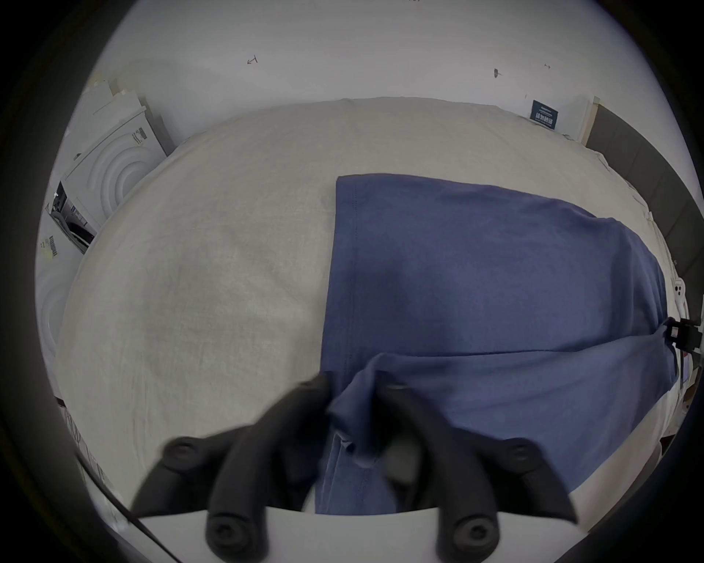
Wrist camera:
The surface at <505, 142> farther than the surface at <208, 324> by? 13.9 cm
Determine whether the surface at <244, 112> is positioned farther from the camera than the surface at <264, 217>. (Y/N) Y
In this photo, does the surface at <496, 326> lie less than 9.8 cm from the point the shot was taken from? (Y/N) N
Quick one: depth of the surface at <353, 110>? 40.9 cm
